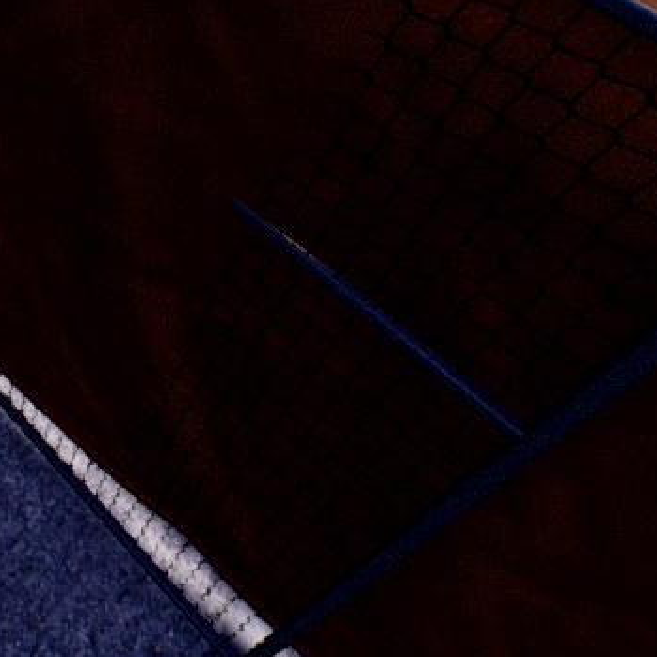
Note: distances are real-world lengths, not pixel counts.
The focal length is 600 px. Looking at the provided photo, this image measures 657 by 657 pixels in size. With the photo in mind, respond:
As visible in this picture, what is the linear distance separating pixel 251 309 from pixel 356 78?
0.60 metres

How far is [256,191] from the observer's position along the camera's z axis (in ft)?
4.21

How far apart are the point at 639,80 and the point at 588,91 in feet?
0.21

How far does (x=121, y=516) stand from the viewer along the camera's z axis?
2.38 m

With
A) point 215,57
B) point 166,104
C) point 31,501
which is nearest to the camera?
point 215,57

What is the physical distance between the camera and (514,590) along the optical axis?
1521 millimetres

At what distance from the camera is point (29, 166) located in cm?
154

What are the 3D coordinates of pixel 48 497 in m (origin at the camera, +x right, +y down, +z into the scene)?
(-1.11, 0.66, 2.27)

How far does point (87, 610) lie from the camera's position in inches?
82.8

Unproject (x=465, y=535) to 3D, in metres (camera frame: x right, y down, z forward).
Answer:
(0.30, 0.47, 1.51)

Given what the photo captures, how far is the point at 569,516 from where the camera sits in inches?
53.6

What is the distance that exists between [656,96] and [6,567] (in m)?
2.29

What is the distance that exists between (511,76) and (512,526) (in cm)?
95

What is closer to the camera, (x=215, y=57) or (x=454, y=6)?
(x=454, y=6)

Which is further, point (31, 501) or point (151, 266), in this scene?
point (31, 501)

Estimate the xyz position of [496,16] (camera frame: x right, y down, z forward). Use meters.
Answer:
(0.25, -0.49, 0.96)

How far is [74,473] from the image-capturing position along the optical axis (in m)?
2.28

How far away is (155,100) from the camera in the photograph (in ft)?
4.18

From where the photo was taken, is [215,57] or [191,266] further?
[191,266]

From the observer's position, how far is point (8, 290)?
1861mm

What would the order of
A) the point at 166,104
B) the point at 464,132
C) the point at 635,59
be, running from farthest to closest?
the point at 166,104
the point at 464,132
the point at 635,59

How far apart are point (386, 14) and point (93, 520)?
2.10 meters

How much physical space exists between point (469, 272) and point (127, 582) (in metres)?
1.80
